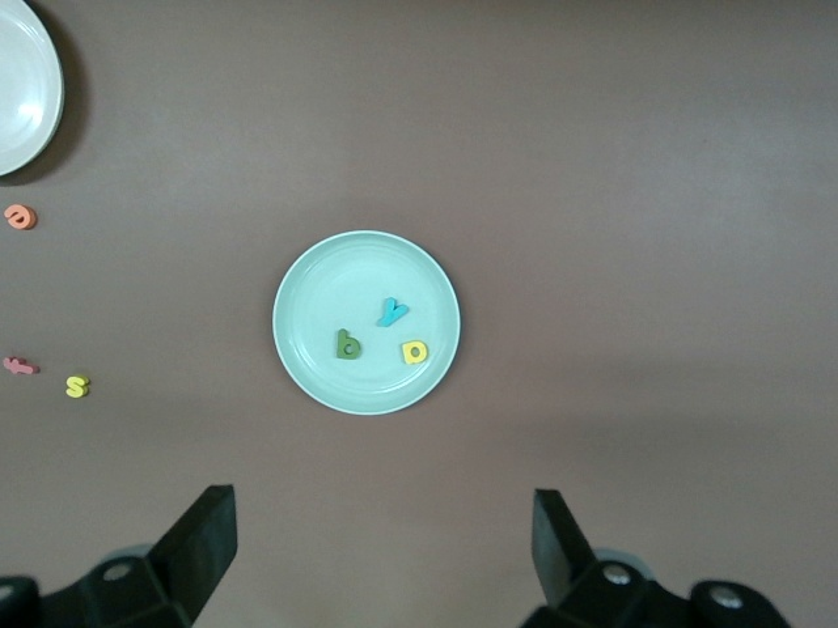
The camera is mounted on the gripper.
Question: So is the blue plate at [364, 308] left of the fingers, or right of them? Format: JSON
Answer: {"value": "left"}

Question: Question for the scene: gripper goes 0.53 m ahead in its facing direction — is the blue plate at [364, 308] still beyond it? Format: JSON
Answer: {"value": false}

